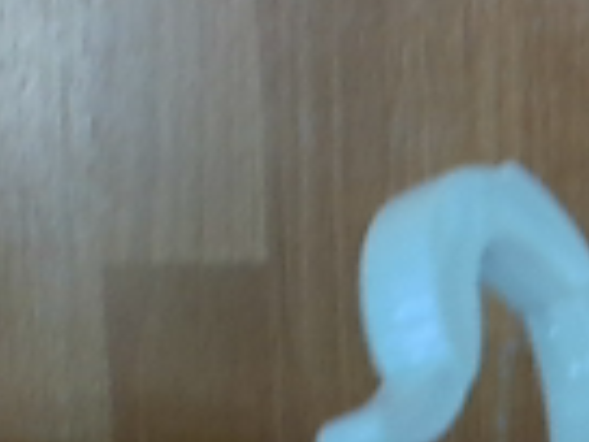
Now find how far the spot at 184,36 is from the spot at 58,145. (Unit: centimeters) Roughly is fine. 3 centimeters
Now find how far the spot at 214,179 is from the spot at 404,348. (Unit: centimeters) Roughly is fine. 11 centimeters
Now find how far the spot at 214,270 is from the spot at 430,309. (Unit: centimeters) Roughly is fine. 11 centimeters
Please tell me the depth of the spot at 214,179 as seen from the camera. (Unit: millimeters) 212 millimeters
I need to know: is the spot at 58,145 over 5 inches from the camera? yes
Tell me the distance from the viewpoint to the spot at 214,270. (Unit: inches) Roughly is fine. 8 inches
